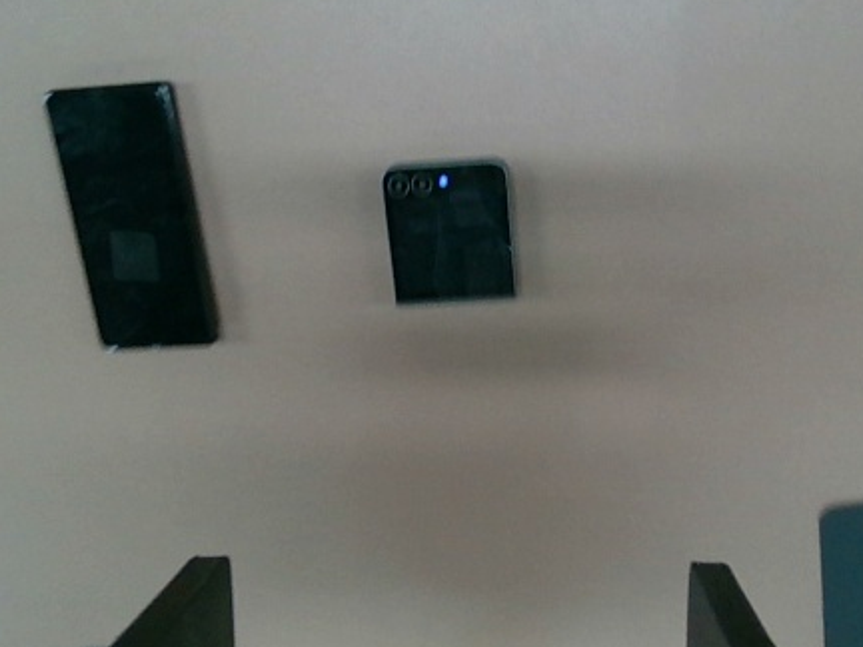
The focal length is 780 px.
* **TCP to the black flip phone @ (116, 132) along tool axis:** 285 mm
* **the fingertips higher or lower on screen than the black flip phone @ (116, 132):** Lower
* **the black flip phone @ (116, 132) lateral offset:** Left: 215 mm
